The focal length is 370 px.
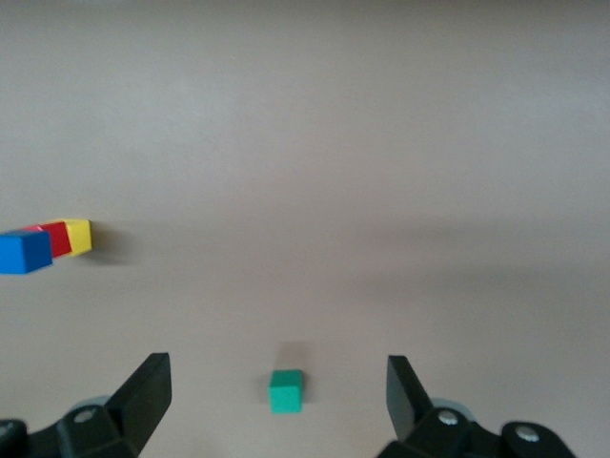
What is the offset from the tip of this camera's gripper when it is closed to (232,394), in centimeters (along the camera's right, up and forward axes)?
(-12.3, -23.1, 48.7)

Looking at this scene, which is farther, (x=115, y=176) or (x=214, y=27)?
(x=115, y=176)

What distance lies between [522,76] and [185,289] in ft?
2.00

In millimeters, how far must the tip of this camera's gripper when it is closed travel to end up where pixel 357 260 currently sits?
437

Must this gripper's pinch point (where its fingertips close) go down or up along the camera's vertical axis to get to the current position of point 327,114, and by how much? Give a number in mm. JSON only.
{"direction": "up", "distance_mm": 232}

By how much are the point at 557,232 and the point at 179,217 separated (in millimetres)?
592

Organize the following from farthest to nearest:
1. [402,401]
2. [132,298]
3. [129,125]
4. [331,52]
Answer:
[132,298], [129,125], [331,52], [402,401]

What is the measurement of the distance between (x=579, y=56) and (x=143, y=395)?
0.66m

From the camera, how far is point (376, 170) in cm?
56.2

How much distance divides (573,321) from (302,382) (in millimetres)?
457

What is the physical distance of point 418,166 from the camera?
557 millimetres

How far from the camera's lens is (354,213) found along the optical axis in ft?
1.89

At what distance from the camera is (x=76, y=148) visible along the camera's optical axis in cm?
57.7

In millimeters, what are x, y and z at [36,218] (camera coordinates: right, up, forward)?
(-448, 19, 604)

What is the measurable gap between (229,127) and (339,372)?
44.3cm

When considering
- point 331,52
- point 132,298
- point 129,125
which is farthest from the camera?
point 132,298

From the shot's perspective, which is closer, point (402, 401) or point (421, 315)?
point (402, 401)

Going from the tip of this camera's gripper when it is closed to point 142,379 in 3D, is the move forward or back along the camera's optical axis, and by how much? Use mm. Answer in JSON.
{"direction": "back", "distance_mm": 36}

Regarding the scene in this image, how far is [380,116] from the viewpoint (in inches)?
21.49

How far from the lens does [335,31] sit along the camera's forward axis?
525 mm

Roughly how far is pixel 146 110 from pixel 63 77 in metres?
0.14

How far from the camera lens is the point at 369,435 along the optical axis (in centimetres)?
65.3

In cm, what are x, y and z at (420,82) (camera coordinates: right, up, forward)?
(16.5, 21.5, 53.3)

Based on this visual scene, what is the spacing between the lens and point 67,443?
9.7cm

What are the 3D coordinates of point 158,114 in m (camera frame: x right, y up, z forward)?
(-0.228, 0.177, 0.561)

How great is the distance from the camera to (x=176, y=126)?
56.3cm

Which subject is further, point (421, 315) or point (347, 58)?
point (421, 315)
